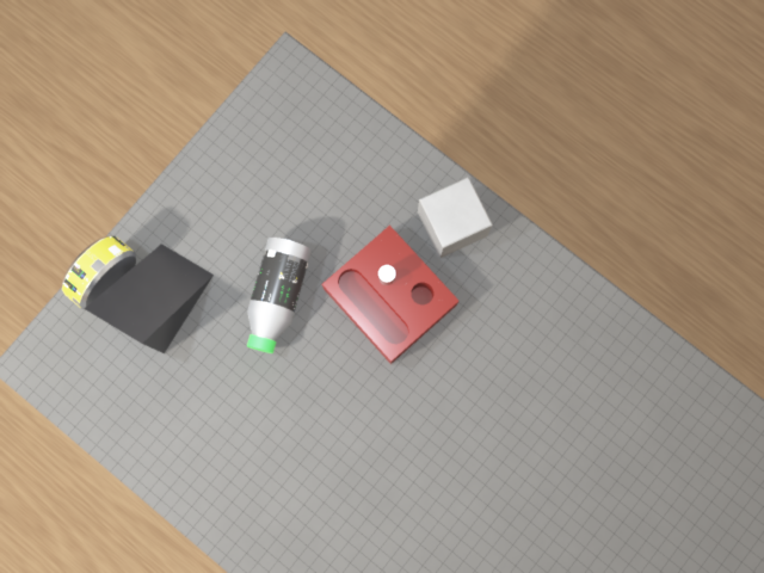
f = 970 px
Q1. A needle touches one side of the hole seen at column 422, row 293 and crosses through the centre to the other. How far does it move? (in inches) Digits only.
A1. 1.0

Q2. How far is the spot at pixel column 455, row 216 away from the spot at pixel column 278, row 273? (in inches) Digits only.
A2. 8.1

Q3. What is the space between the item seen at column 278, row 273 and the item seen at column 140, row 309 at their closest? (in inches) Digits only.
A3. 2.3

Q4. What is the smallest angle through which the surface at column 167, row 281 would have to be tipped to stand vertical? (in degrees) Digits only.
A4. 46

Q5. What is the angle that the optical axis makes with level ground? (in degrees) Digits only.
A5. 80

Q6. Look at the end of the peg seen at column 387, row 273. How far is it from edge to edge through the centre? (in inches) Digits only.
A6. 0.7

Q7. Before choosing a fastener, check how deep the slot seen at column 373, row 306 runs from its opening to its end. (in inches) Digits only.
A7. 0.7

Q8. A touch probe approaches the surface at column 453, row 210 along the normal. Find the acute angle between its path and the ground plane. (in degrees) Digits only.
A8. 90

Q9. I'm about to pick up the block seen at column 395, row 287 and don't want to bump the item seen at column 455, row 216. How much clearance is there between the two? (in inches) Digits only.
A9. 0.9

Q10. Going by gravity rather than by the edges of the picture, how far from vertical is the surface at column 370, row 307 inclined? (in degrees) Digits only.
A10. 90

